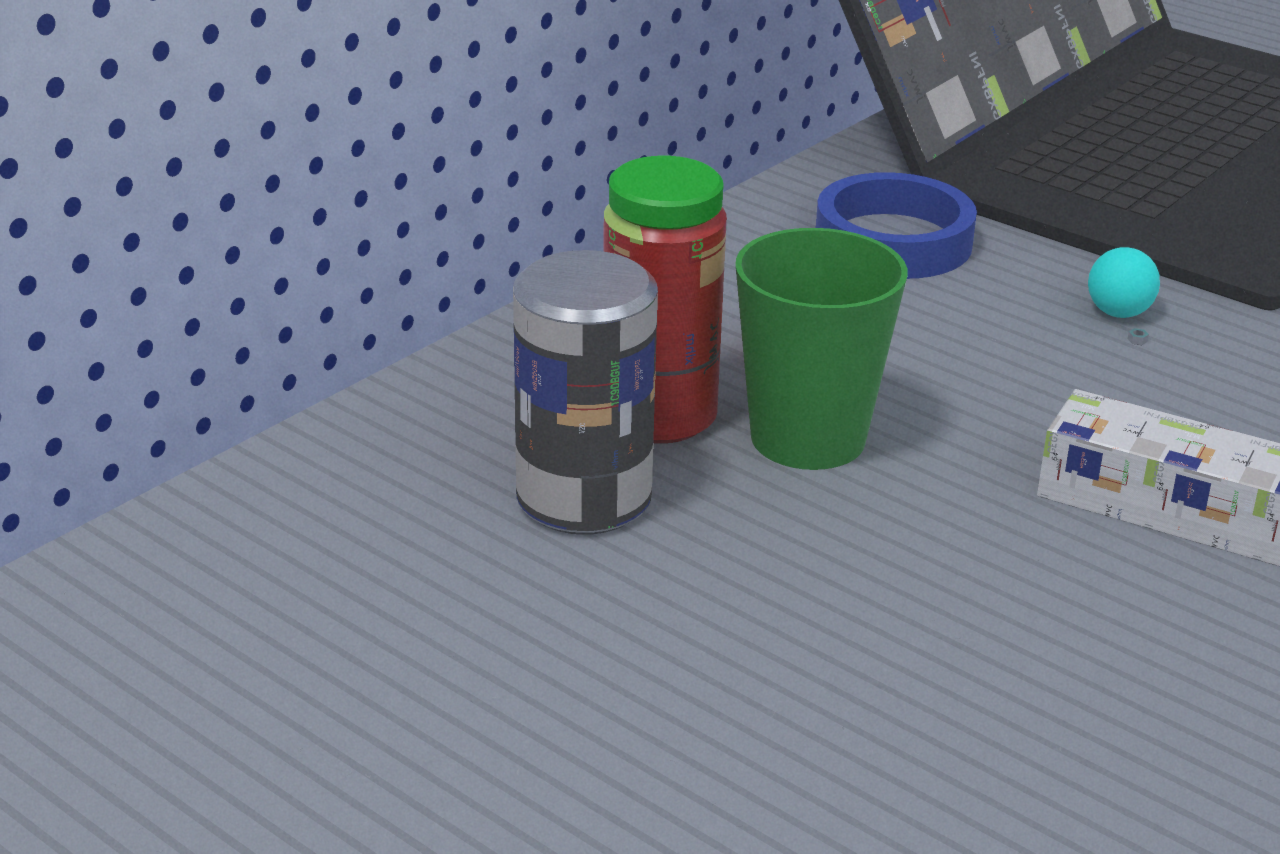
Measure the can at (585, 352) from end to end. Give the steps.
Real size ≈ 13.4 cm
Edge pixels: (585, 250), (585, 534)
Size in pixels = 534 − 250 = 284 px
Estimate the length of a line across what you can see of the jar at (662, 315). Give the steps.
Real size ≈ 14.4 cm
Edge pixels: (658, 443), (667, 156)
Size in pixels = √((667 − 658)² + (443 − 156)²) = 287 px
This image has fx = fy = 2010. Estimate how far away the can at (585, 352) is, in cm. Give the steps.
Depth = focal length × real size ÷ size in pixels = 2010 × 13.4 ÷ 284 = 94.8 cm
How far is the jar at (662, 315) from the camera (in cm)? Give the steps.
Depth = focal length × real size ÷ size in pixels = 2010 × 14.4 ÷ 287 = 100.9 cm
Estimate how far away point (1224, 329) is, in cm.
113.8
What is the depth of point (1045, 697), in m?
0.861
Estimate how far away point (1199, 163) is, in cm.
129.6
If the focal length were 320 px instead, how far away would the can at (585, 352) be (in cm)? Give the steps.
Depth = focal length × real size ÷ size in pixels = 320 × 13.4 ÷ 284 = 15.1 cm
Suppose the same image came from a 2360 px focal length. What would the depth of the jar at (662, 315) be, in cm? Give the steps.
Depth = focal length × real size ÷ size in pixels = 2360 × 14.4 ÷ 287 = 118.4 cm
